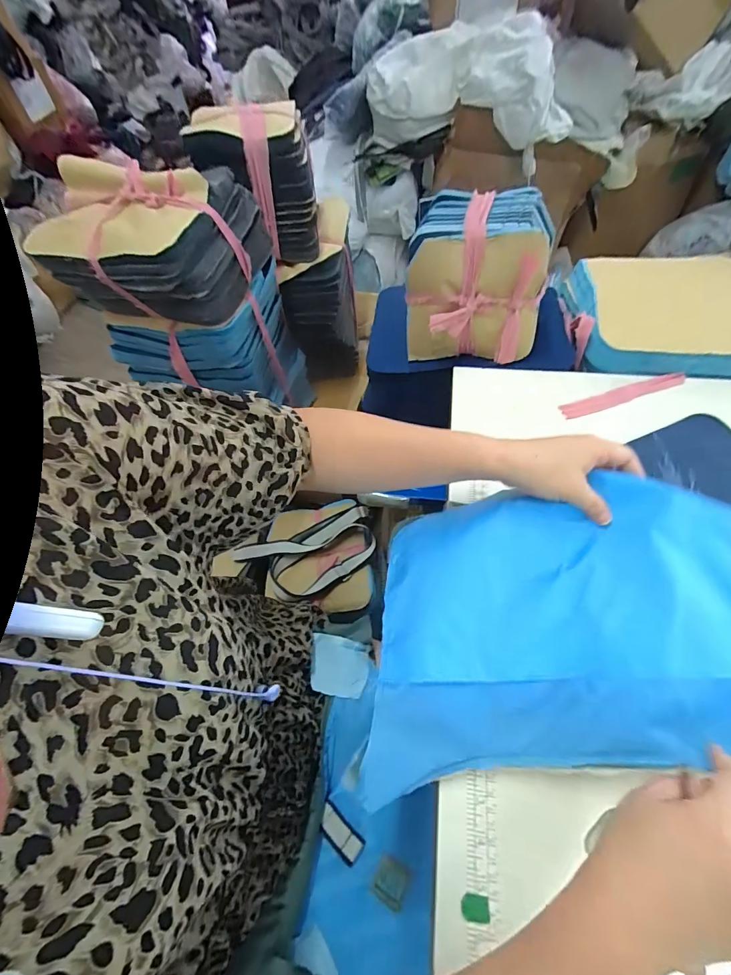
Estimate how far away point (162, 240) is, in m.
0.53
